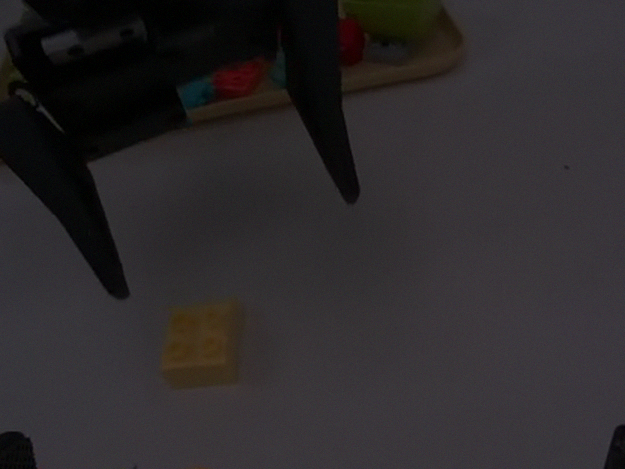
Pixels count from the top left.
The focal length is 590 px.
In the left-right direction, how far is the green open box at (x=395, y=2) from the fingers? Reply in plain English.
It comes to 61 millimeters to the right.

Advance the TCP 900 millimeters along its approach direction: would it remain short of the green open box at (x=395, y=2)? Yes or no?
no

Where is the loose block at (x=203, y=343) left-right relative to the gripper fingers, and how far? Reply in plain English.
It's 53 millimeters to the left.

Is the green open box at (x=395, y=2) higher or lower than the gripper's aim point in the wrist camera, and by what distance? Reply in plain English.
Roughly 44 millimeters up.

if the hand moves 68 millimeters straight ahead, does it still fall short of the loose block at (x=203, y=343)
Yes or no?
yes

